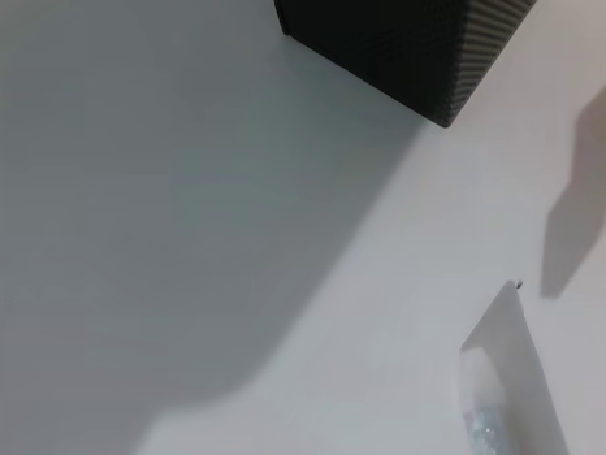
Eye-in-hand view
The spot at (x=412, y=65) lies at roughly 24.3 centimetres from the camera.
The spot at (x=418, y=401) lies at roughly 24.6 centimetres from the camera.
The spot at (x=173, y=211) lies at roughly 27.4 centimetres from the camera.
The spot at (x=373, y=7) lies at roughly 22.4 centimetres from the camera.
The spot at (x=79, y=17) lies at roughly 30.0 centimetres from the camera.
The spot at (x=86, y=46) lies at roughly 29.6 centimetres from the camera.
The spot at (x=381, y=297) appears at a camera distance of 25.7 centimetres.
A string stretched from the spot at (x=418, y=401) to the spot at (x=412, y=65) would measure 10.5 centimetres.
